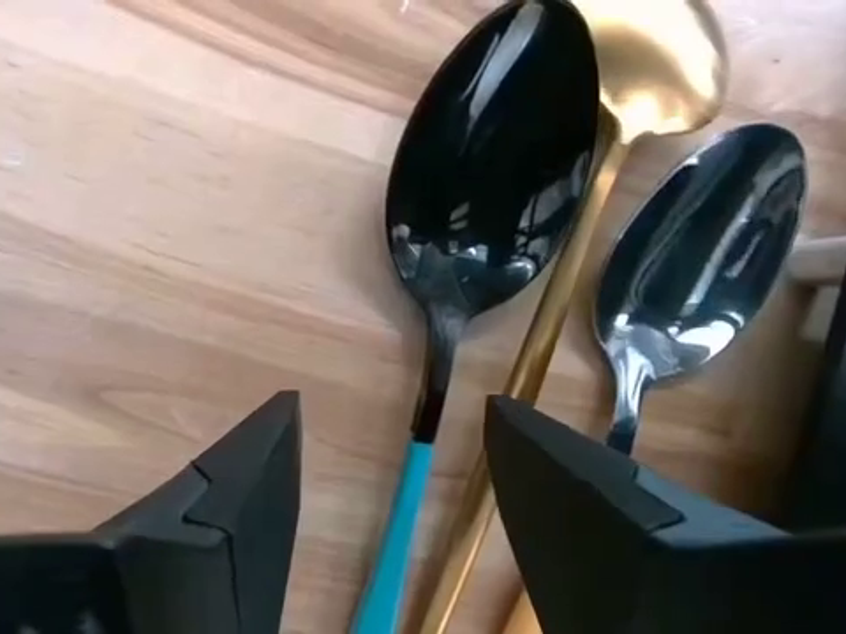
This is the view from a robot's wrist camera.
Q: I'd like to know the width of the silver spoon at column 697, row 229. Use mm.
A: roughly 37 mm
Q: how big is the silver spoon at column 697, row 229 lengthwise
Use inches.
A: roughly 2.6 in
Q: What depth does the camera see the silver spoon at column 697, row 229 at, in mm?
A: roughly 129 mm
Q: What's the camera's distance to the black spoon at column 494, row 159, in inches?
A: roughly 4.5 in
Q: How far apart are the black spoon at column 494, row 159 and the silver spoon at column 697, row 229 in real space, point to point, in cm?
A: roughly 5.3 cm
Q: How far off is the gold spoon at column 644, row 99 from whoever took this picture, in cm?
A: roughly 12.9 cm
